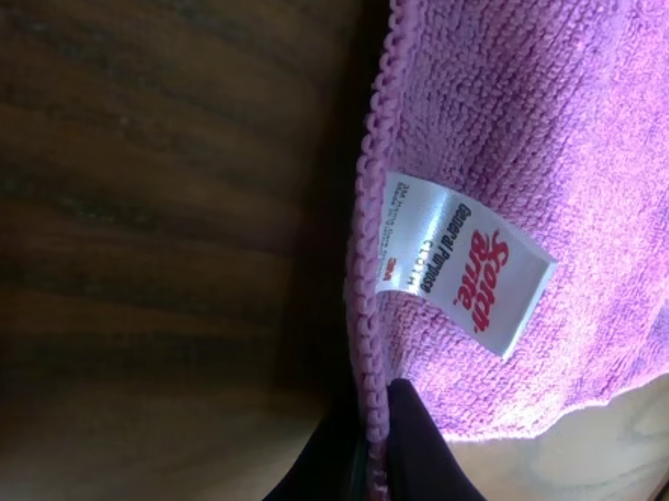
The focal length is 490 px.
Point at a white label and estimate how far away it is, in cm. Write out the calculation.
Position in the image: (462, 260)
Edge pixels: (430, 300), (480, 204)
Apparent size = √((480 - 430)² + (300 - 204)²) = 108 px
True size ≈ 1.9 cm
Distance = focal length × true size / apparent size = 490 × 1.9 / 108 = 8.6 cm
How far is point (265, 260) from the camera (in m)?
0.073
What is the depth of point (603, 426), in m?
0.205
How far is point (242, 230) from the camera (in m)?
0.069
